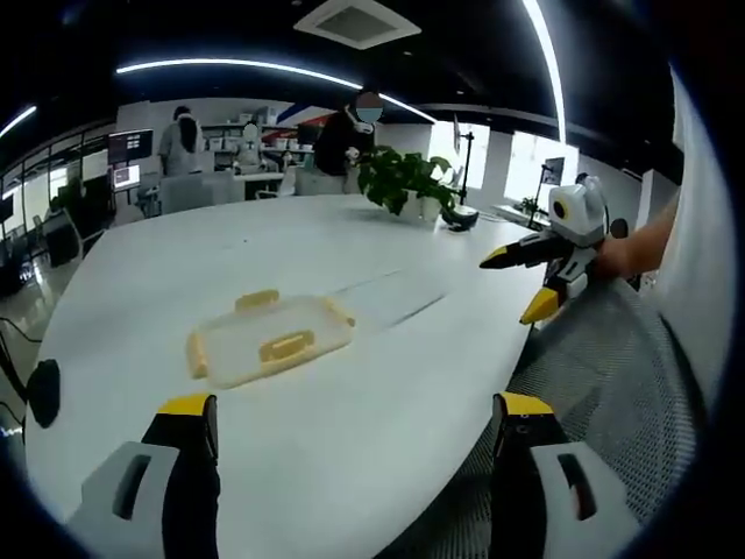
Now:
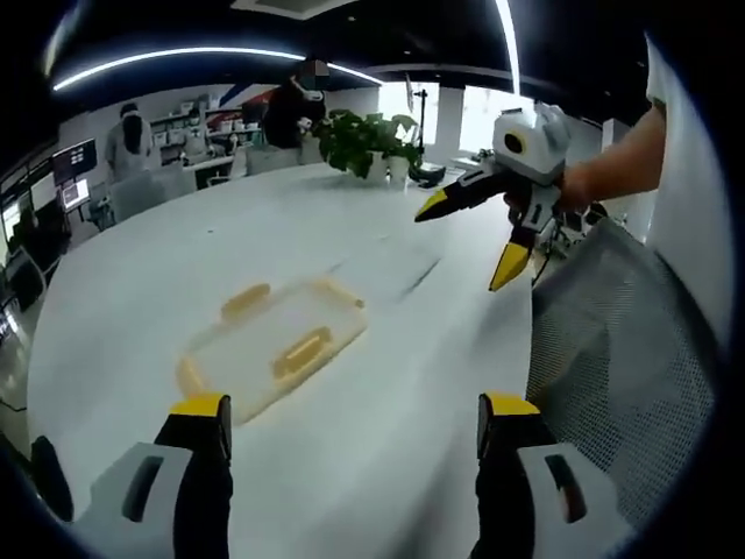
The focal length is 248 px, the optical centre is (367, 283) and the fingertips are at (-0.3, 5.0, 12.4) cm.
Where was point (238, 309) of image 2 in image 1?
[248, 304]
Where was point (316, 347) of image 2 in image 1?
[298, 344]
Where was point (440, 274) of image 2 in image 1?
[438, 310]
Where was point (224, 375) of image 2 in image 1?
[223, 352]
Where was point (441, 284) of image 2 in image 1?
[436, 318]
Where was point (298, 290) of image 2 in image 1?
[304, 303]
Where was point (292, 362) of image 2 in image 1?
[276, 351]
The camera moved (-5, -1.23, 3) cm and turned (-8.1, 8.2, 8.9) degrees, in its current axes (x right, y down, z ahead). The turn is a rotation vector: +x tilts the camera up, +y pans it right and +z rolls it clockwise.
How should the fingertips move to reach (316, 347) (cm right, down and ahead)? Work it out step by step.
In image 1: (298, 344)
Lens distortion: small
Without the rotation = (298, 344) rotated by (8.1, -8.2, -8.9) degrees = (269, 323)
Shift in x = 269 - 316 = -47 px
Pixels from centre = 269 - 367 = -98 px
Depth = (focal length * move right - pixels from centre * move ahead) / shift = (248 * (-5) - (-98) * 3) / (-47) = (-1240 - (-294)) / (-47) = -946 / (-47) = 20.1 cm
Right of the camera: about -4.4 cm
Down from the camera: about 5.5 cm
From the fingertips = (right, down, depth) - fingertips = (-4.4, 5.5, 20.1) - (-0.3, 5.0, 12.4) = (-4.1, 0.5, 7.7) cm
Is that point where the fingertips would close? no
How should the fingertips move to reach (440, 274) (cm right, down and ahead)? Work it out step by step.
In image 1: (438, 310)
Lens distortion: small
Without the rotation = (438, 310) rotated by (8.1, -8.2, -8.9) degrees = (401, 266)
Shift in x = 401 - 440 = -39 px
Pixels from centre = 401 - 367 = 34 px
Depth = (focal length * move right - pixels from centre * move ahead) / shift = (248 * (-5) - 34 * 3) / (-39) = (-1240 - 102) / (-39) = -1342 / (-39) = 34.4 cm
Right of the camera: about 10.5 cm
Down from the camera: about -1.3 cm
From the fingertips = (right, down, depth) - fingertips = (10.5, -1.3, 34.4) - (-0.3, 5.0, 12.4) = (10.8, -6.3, 22.0) cm
Is that point where the fingertips would close? no
